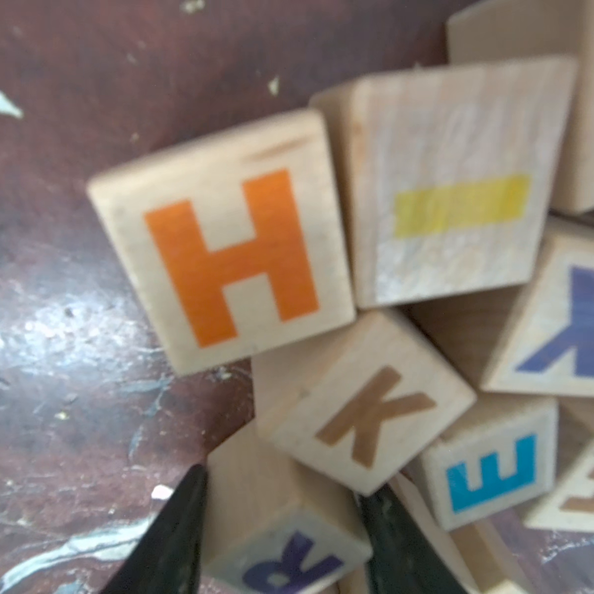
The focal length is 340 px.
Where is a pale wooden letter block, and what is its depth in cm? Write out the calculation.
Location: (219, 215)
Edges: (129, 277), (338, 210)
Apparent size = √((338 - 129)² + (277 - 210)²) = 219 px
Physical size ≈ 2.9 cm
Depth = focal length · physical size / apparent size = 340 · 2.9 / 219 = 4.5 cm
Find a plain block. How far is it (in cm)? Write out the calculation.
Location: (446, 139)
Edges: (342, 195), (556, 162)
Apparent size = √((556 - 342)² + (195 - 162)²) = 217 px
Physical size ≈ 3.0 cm
Depth = focal length · physical size / apparent size = 340 · 3.0 / 217 = 4.7 cm
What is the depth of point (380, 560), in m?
0.075
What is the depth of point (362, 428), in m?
0.062
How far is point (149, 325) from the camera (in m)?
0.081
